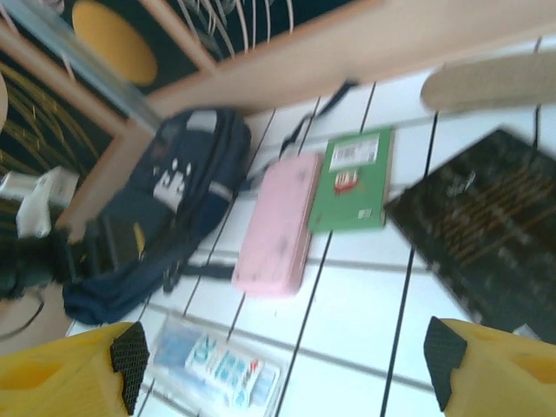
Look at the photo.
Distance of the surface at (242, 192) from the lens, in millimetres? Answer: 560
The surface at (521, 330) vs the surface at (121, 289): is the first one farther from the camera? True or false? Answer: False.
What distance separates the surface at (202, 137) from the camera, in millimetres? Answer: 596
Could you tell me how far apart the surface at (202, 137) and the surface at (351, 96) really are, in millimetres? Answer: 258
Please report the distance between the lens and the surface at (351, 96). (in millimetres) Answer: 539
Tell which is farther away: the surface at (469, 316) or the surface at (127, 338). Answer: surface at (469, 316)
